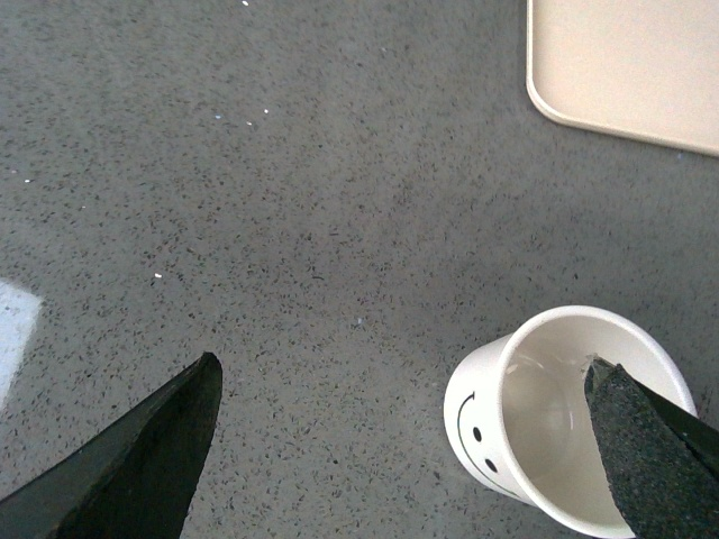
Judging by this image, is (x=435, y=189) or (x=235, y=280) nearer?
(x=235, y=280)

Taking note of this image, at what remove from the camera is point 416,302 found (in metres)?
0.278

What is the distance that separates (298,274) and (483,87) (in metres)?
0.205

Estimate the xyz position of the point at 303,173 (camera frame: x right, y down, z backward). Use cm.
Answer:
(-3.6, -6.8, -29.6)

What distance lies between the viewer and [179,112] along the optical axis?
0.987 feet

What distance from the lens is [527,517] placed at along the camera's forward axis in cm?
24.8

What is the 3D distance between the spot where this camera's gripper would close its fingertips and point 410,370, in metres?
0.169

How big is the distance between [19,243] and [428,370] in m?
0.251

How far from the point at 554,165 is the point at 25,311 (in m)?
0.352

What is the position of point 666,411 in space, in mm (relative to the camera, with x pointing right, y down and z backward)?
(56, 24, -80)

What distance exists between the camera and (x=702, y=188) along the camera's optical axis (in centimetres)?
33.6

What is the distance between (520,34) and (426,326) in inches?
10.30

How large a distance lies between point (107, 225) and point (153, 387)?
0.103 meters

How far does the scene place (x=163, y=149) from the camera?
290 mm

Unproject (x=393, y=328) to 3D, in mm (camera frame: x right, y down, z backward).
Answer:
(21, 31, -272)

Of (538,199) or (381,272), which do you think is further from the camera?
(538,199)

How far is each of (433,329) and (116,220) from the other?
20.4 centimetres

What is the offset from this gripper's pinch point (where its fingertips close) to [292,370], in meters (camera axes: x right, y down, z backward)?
(-0.047, 0.032, -0.155)

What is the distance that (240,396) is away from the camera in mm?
248

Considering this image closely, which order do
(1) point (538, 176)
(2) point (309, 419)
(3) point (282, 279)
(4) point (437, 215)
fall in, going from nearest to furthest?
(2) point (309, 419) < (3) point (282, 279) < (4) point (437, 215) < (1) point (538, 176)

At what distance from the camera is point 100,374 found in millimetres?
242

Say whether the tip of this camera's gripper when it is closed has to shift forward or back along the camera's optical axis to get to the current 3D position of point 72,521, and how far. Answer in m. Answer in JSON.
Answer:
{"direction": "back", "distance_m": 0.045}

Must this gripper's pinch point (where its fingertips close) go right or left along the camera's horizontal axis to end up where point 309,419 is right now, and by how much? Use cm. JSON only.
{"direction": "left", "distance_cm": 3.6}

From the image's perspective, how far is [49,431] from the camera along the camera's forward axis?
23.1 centimetres

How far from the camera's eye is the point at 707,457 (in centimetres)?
6.9

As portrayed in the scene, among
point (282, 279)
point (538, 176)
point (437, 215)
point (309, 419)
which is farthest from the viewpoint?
point (538, 176)

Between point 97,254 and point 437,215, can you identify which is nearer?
point 97,254
